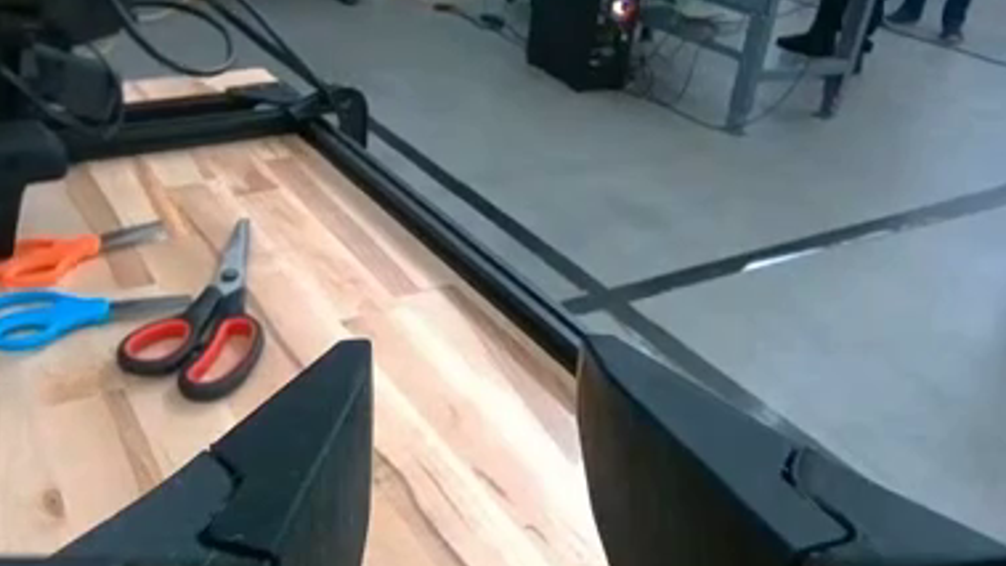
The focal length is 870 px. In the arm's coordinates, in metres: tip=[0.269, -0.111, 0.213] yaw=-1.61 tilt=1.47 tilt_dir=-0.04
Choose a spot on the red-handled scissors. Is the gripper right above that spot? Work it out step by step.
Red-handled scissors: at (200, 338)
Spot straight below the gripper: below the picture
Error right in the picture ≈ -0.124 m
Error up in the picture ≈ 0.319 m
Picture right, in the arm's axes = (cos(yaw), sin(yaw)) = (cos(-1.61), sin(-1.61)) = (-0.039, -0.999)
Picture up, in the arm's axes = (-sin(yaw), cos(yaw)) = (0.999, -0.039)
Move = error right × picture right + error up × picture up = -0.124 × (-0.039, -0.999) + 0.319 × (0.999, -0.039) = (0.324, 0.111) m
Goal = tip + move = (0.269, -0.111) + (0.324, 0.111) = (0.593, 0.000) m
Distance to move = √(0.324² + 0.111²) = 0.342 m
Lined up (within 0.02 m)? 0.342 ≥ 0.02, so no
